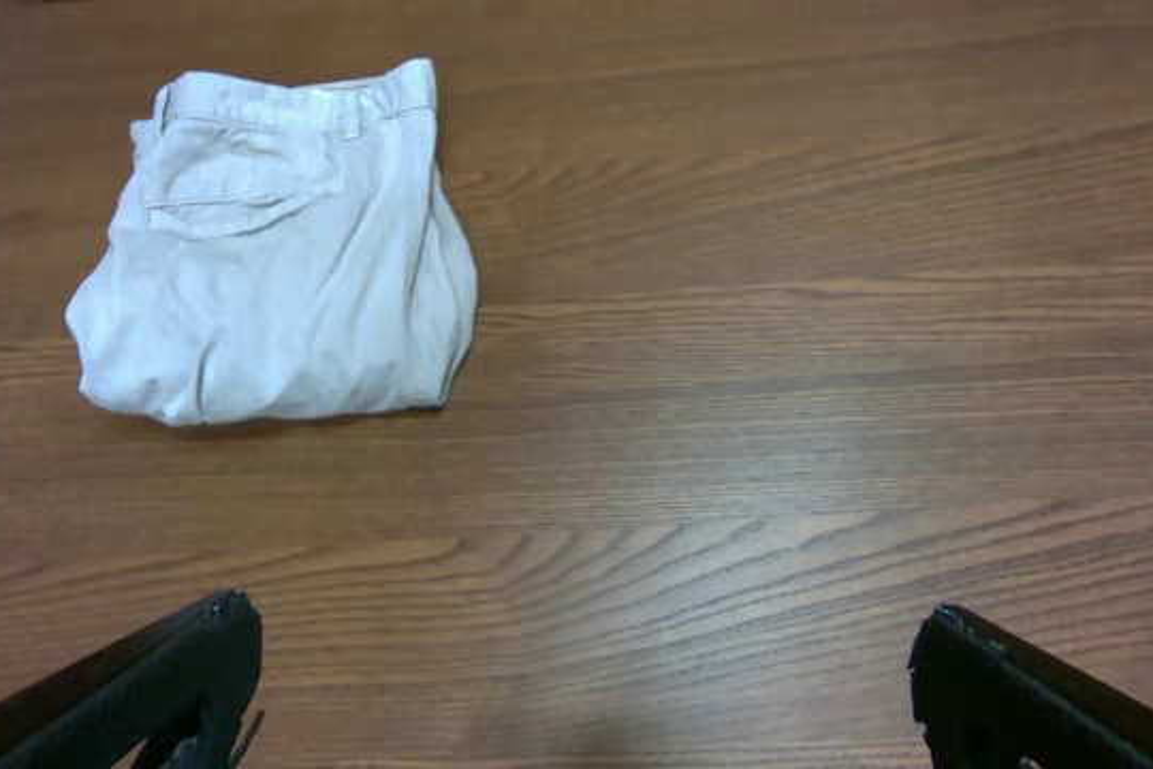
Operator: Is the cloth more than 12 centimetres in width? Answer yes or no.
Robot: Yes.
